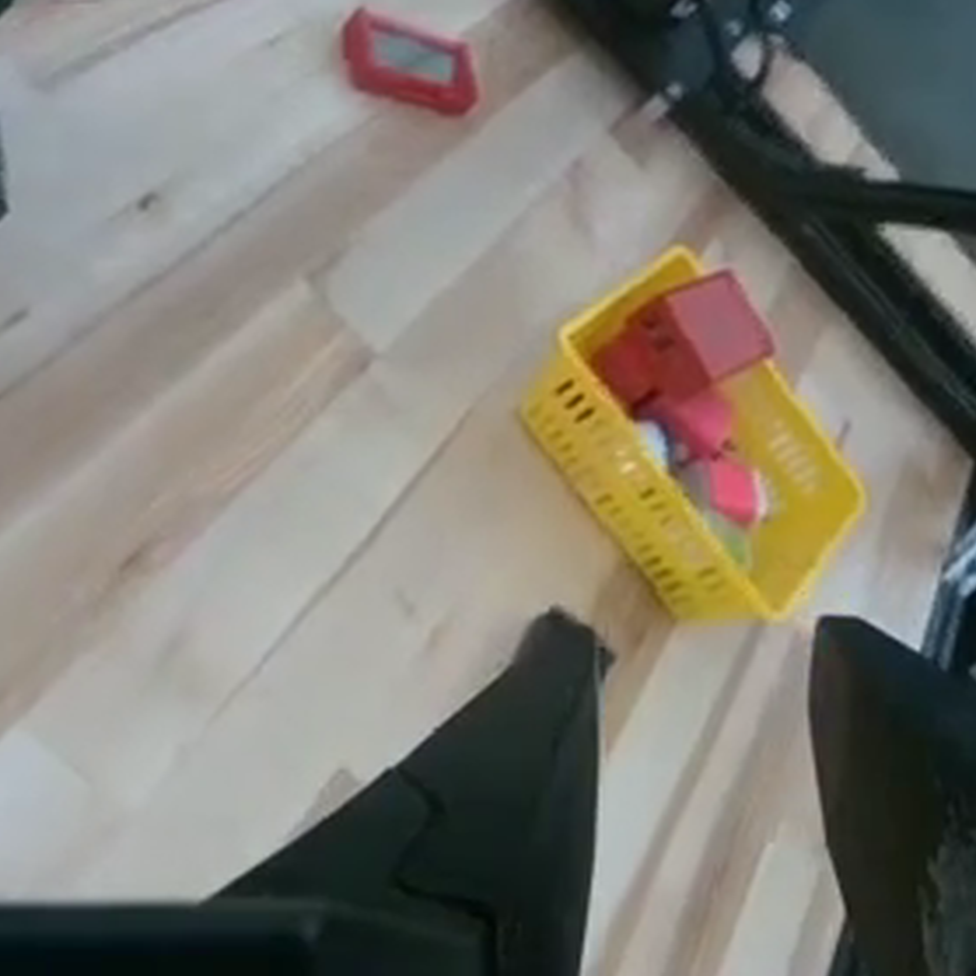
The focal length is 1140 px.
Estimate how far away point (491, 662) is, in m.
0.448
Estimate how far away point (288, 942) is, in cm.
3.4
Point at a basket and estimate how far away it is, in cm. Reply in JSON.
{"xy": [578, 425], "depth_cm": 48.5}
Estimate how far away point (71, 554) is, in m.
0.363
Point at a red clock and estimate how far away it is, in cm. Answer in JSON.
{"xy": [407, 64], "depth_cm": 54.6}
